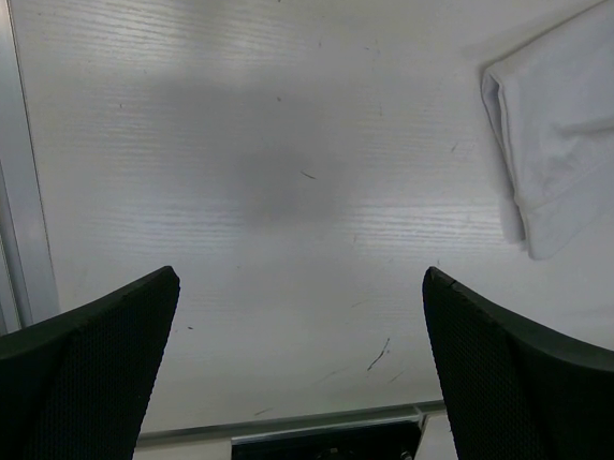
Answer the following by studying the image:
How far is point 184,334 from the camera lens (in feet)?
1.115

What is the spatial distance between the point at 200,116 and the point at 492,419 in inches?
9.47

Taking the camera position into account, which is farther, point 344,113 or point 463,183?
point 463,183

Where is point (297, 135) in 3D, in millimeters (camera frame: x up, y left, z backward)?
(65, 6, -290)

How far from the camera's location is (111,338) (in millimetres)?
101

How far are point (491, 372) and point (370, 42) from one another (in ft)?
0.788

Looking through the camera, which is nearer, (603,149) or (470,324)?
(470,324)

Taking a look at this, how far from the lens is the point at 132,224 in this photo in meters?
0.292

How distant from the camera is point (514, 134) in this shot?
12.84 inches

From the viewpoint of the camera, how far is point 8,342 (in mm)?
83

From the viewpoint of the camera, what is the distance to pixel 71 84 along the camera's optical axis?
0.248m

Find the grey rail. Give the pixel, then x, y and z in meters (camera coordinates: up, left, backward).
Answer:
[3,147], at (0.050, 0.183, -0.255)

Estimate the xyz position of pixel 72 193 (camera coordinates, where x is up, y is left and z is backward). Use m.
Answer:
(0.024, 0.152, -0.275)

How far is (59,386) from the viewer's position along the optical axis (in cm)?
8.1

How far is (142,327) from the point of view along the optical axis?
11.9 centimetres

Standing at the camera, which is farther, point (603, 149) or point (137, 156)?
point (603, 149)

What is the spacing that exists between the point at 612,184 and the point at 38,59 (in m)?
0.445

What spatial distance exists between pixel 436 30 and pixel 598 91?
15.0cm
